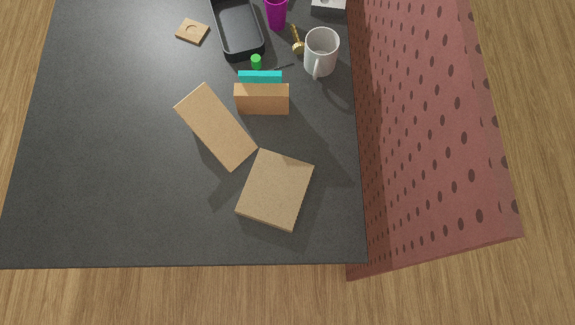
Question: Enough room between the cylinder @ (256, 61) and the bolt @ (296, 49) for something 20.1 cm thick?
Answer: Nope.

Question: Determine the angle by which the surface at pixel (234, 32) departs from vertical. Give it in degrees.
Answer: 90

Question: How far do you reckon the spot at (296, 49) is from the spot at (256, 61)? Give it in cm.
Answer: 11.6

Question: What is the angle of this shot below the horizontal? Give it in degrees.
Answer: 70

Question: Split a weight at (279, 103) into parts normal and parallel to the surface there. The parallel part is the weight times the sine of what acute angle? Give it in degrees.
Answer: 90

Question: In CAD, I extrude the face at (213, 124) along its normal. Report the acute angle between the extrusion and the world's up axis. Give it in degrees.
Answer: 37

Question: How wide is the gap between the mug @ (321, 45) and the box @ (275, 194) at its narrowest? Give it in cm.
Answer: 21.8

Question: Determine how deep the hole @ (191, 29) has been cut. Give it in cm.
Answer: 0.3

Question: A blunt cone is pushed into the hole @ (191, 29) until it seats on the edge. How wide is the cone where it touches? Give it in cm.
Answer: 3.2

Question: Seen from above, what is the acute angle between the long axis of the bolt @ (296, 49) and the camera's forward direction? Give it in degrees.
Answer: 14

